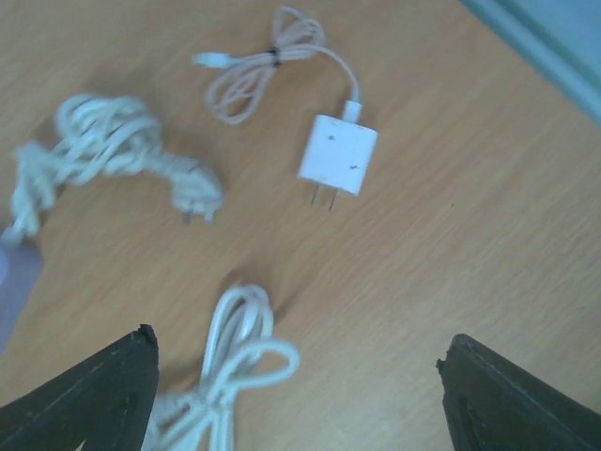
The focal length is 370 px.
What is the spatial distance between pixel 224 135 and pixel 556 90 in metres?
0.229

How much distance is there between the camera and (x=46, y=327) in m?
0.282

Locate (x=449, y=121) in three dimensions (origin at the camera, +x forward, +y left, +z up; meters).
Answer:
(0.251, -0.103, 0.069)

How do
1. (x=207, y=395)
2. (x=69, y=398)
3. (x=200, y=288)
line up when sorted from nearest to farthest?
(x=69, y=398) → (x=207, y=395) → (x=200, y=288)

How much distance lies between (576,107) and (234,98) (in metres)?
0.233

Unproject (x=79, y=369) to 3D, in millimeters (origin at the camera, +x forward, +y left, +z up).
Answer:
(71, 42, -29)

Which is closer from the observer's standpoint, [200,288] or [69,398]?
[69,398]

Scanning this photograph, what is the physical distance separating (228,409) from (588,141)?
295 mm

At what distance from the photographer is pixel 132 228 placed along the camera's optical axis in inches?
10.82

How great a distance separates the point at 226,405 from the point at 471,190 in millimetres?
215

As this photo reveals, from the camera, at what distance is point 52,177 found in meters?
0.248

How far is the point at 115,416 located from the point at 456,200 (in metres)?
0.232

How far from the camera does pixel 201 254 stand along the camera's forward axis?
10.57 inches

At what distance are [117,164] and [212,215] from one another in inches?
2.73

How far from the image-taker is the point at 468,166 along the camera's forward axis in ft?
0.815

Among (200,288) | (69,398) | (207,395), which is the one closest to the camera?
(69,398)

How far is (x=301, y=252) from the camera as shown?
0.853ft

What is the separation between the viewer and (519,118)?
0.806 ft

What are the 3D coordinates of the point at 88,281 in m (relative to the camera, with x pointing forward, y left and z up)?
(0.278, 0.159, -0.044)

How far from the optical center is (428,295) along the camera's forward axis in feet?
0.820

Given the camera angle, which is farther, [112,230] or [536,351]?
[112,230]

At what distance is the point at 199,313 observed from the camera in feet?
0.878

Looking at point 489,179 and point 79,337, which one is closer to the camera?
point 489,179
